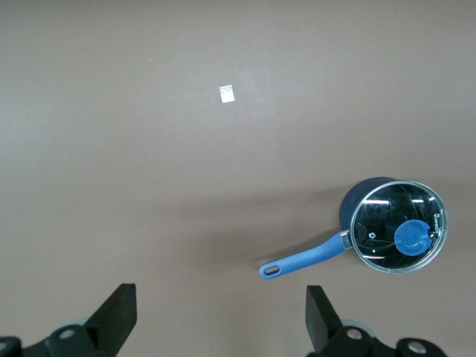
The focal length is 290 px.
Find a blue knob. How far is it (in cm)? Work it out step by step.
Position in the image: (413, 236)
Edge pixels: (394, 238), (431, 238)
Span in pixels = 431 − 394 = 37 px
Physical span ≈ 5.9 cm
Depth = focal length × physical span / span in pixels = 290 × 5.9 / 37 = 46.2 cm
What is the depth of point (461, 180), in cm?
57.2
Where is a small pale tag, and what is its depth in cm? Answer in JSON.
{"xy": [226, 94], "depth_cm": 55.8}
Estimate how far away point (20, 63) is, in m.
0.558
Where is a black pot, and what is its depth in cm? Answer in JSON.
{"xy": [387, 222], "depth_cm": 50.6}
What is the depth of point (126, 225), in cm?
60.4
